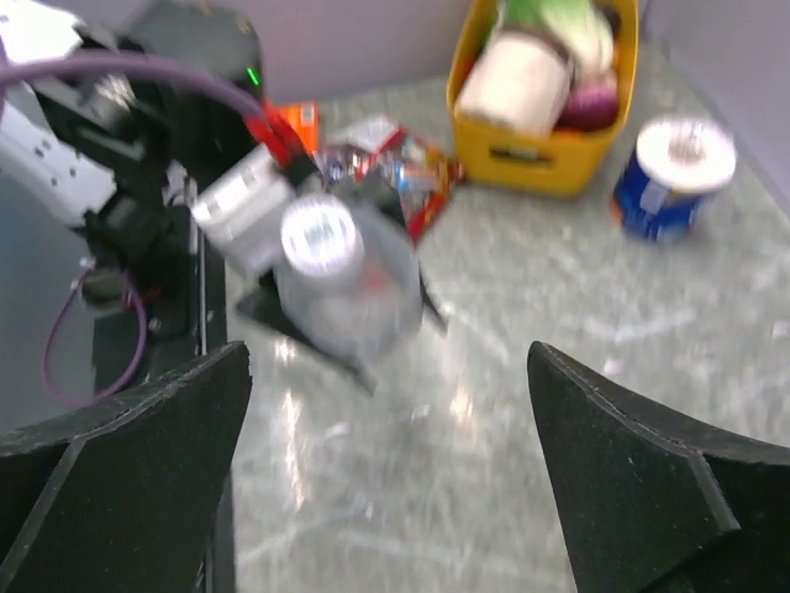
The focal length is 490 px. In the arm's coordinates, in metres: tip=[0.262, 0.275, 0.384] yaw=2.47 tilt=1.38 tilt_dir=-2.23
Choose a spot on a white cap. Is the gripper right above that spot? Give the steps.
White cap: pixel (322, 241)
Spot straight below the gripper: (424, 496)
Offset right in the image ≈ -0.028 m
Offset up in the image ≈ 0.053 m
Image right, in the arm's axes = (cos(yaw), sin(yaw)) = (cos(2.47), sin(2.47)) = (-0.783, 0.622)
Image up, in the arm's axes = (-sin(yaw), cos(yaw)) = (-0.622, -0.783)
Move = offset right · image right + offset up · image up = -0.028 · (-0.783, 0.622) + 0.053 · (-0.622, -0.783) = (-0.011, -0.059) m
Target = tip + move = (0.262, 0.275) + (-0.011, -0.059) = (0.251, 0.216) m
Length of the move = √((-0.011)² + (-0.059)²) = 0.060 m
Lined up (within 0.02 m)? 0.060 ≥ 0.02, so no
